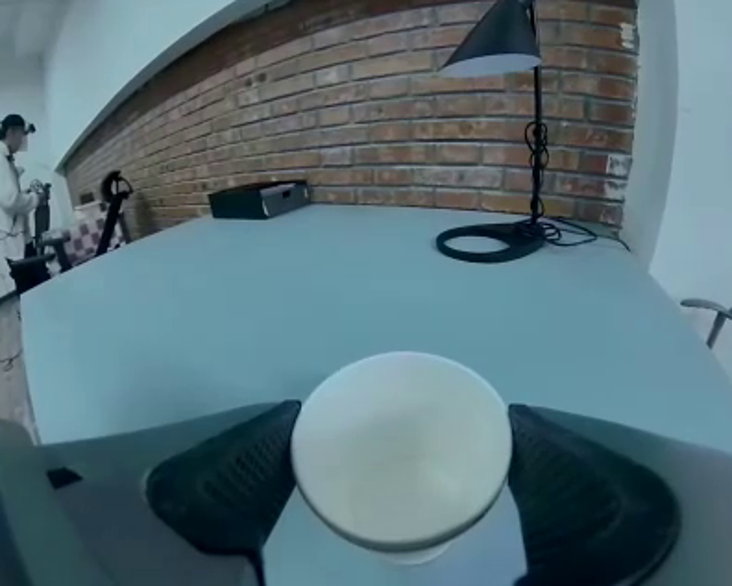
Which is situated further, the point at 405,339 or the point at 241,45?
the point at 241,45

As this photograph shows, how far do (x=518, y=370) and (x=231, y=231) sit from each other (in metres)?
0.69

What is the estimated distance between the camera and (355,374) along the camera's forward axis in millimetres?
95

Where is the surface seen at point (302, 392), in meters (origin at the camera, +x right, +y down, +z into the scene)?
(-0.051, 0.079, 0.218)

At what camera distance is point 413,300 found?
31.7 cm

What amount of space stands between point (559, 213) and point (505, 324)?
0.50 m

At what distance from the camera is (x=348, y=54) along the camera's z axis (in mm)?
616

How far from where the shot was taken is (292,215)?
2.500 feet

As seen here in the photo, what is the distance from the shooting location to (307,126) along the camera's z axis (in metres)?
0.78

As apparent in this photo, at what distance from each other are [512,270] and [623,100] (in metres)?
0.52

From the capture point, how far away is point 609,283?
0.944 feet

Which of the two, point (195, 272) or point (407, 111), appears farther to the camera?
point (407, 111)

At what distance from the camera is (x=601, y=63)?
1.176 ft

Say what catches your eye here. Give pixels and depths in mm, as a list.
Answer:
- paper cup (400,451): 79 mm

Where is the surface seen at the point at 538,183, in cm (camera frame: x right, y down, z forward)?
(29.2, -18.5, 39.9)

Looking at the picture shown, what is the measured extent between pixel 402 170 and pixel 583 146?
45.9 centimetres

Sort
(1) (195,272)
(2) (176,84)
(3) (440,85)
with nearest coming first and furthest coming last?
(1) (195,272) → (3) (440,85) → (2) (176,84)

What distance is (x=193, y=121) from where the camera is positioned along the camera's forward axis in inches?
39.71
